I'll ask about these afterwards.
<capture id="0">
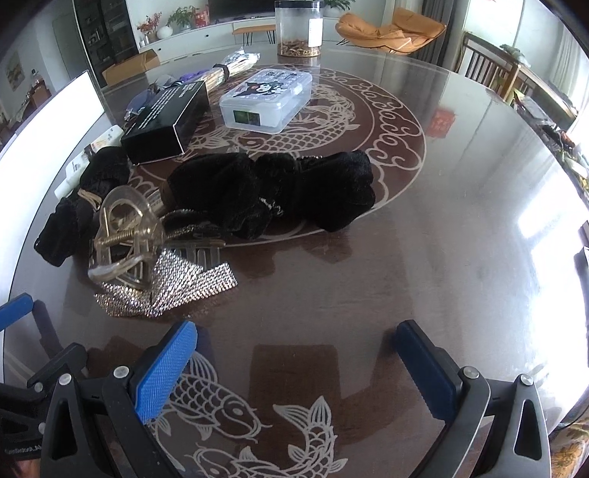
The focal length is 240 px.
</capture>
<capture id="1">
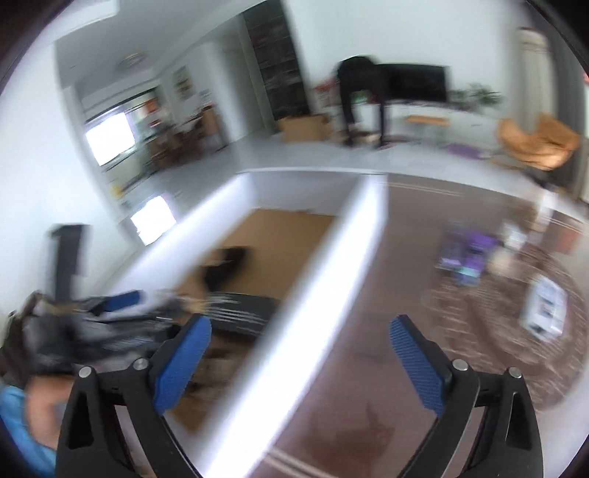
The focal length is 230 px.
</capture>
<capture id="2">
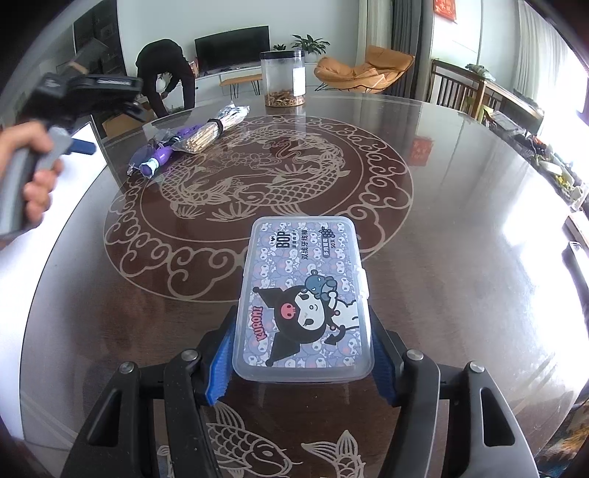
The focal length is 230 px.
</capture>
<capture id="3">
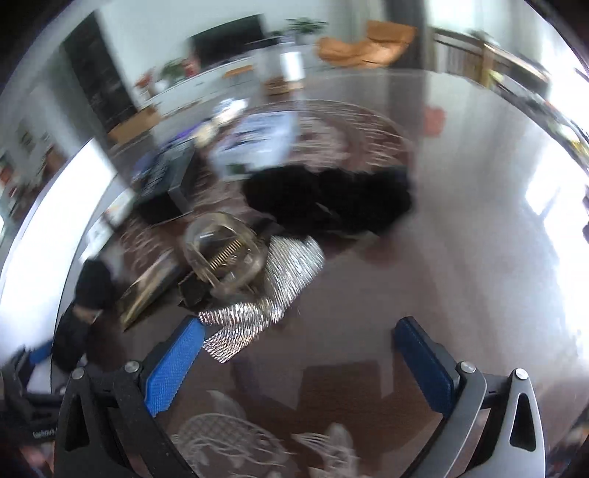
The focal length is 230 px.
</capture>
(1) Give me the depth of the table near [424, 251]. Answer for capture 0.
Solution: 13.1 cm.
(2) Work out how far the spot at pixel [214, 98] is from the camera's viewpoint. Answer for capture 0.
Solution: It's about 23.5 cm away.
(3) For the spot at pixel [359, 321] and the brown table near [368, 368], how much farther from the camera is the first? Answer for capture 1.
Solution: by 4.7 cm
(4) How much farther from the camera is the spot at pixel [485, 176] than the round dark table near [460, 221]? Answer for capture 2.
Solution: Approximately 5.9 cm.
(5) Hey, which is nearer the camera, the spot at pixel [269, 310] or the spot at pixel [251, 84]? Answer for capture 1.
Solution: Looks like the spot at pixel [269, 310].
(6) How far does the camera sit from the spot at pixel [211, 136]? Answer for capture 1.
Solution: Somewhere near 353.6 cm.
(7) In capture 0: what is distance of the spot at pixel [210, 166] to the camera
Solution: Looks like 9.7 cm.
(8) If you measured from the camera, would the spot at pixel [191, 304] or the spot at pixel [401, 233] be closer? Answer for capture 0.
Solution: That would be the spot at pixel [191, 304].
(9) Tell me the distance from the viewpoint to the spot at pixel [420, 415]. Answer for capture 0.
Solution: Maybe 8.2 cm.
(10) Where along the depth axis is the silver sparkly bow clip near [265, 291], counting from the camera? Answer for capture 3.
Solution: Maybe 13.2 cm.
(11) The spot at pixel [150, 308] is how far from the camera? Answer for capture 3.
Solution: About 14.3 cm.
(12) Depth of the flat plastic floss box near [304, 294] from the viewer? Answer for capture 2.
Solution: The flat plastic floss box near [304, 294] sits about 9.6 cm away.
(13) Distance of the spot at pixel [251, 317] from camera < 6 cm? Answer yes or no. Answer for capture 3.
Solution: no
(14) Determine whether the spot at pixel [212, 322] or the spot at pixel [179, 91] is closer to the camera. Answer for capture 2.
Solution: The spot at pixel [212, 322] sits closer.
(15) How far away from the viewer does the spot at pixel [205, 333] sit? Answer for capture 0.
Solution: 10.7 cm or so.
